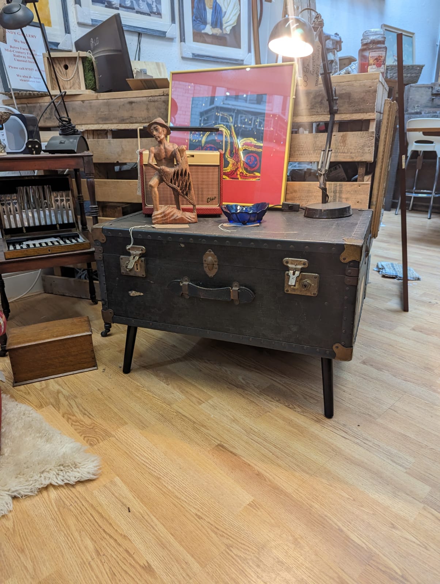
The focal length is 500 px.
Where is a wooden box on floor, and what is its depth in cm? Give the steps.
Location: (50, 350)
Opposite edges: (10, 360), (91, 341)
Size in the image = √((91 - 10)² + (360 - 341)²) = 83 px
True size ≈ 29.8 cm
Distance = focal length × true size / size in the image = 500 × 29.8 / 83 = 179.5 cm
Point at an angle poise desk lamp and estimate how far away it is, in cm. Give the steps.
Location: (301, 46)
Opposite edges: (299, 13), (334, 218)
Size in the image = √((334 - 299)² + (218 - 13)²) = 208 px
True size ≈ 70.9 cm
Distance = focal length × true size / size in the image = 500 × 70.9 / 208 = 170.4 cm
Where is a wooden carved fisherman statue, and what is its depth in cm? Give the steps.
Location: (170, 176)
Opposite edges: (158, 117), (178, 222)
Size in the image = √((178 - 158)² + (222 - 117)²) = 107 px
True size ≈ 36.3 cm
Distance = focal length × true size / size in the image = 500 × 36.3 / 107 = 169.6 cm
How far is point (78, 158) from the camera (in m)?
1.97
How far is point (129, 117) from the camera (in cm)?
220.3
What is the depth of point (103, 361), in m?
1.92
